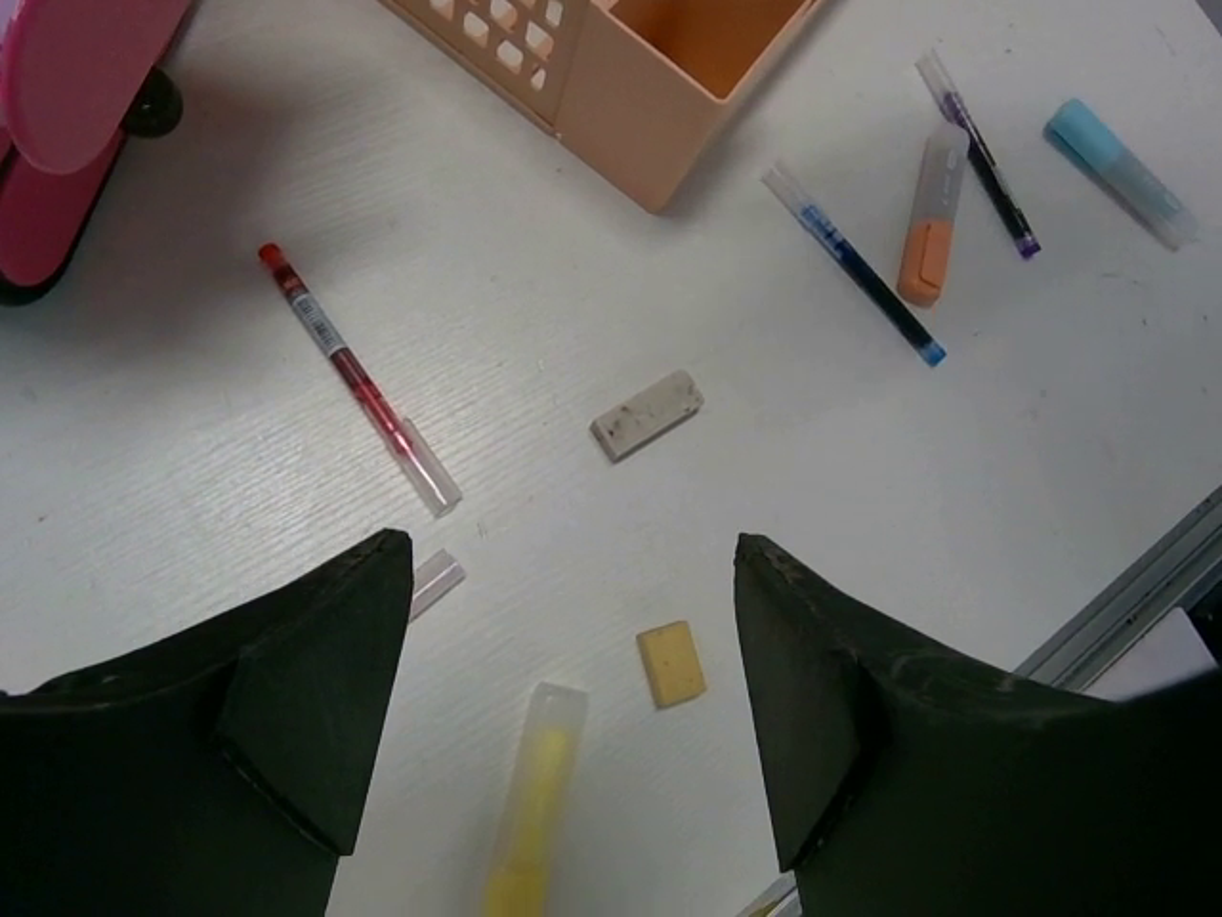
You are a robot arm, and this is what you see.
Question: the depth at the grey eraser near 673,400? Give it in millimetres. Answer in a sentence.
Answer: From the lens, the grey eraser near 673,400 is about 361 mm away.

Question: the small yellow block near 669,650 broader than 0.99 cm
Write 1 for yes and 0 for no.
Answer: 1

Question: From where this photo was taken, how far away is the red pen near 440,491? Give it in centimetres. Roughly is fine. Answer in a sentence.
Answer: The distance between the lens and the red pen near 440,491 is 33 cm.

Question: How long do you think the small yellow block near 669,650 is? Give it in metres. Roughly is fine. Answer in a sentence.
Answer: Measured along its longest side, the small yellow block near 669,650 is about 0.03 m.

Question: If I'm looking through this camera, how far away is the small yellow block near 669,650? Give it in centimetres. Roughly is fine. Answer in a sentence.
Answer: The camera is separated from the small yellow block near 669,650 by 33 cm.

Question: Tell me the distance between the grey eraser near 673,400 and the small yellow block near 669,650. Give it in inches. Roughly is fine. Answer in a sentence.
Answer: From the grey eraser near 673,400 to the small yellow block near 669,650 it is 5 in.

